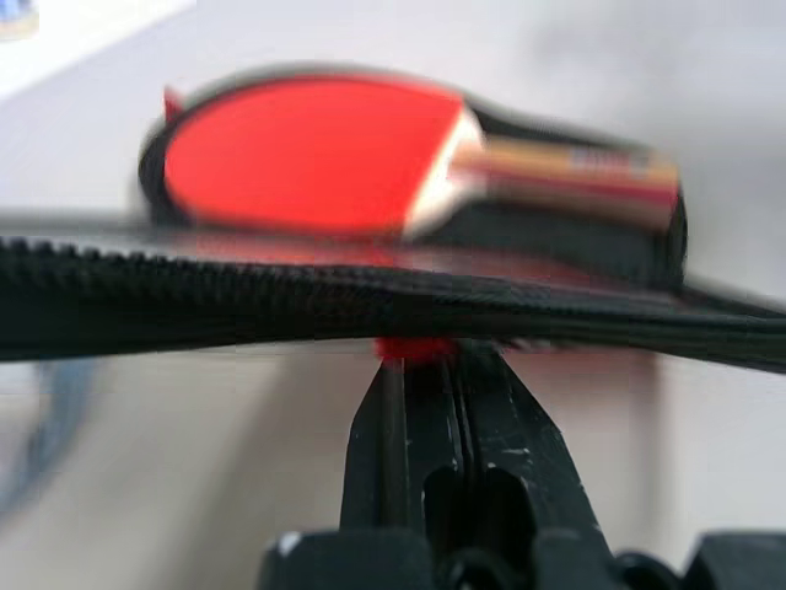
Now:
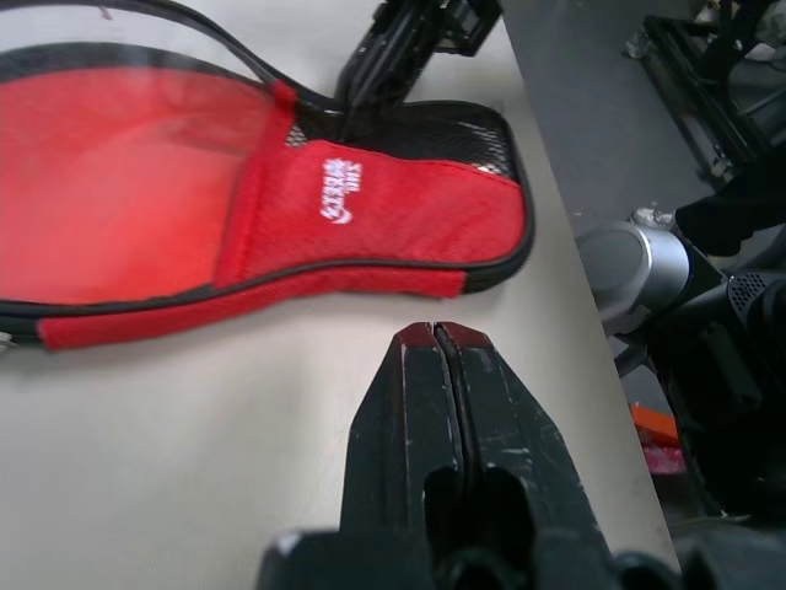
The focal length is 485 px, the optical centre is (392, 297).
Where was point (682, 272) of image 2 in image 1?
out of view
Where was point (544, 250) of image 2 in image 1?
out of view
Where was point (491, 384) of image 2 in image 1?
on the gripper
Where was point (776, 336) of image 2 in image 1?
out of view
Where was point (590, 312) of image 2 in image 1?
out of view
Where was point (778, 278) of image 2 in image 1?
out of view
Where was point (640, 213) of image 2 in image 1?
out of view
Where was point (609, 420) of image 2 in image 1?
out of view
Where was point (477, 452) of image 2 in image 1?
on the gripper
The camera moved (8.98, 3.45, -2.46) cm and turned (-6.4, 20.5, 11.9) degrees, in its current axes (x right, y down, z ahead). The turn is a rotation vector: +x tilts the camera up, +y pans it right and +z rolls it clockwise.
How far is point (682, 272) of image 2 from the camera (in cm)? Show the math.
Same point in image 1: out of view, so can't triangulate
Estimated depth ≈ 33.8 cm
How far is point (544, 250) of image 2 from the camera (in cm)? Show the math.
Same point in image 1: out of view, so can't triangulate
Estimated depth ≈ 22.1 cm
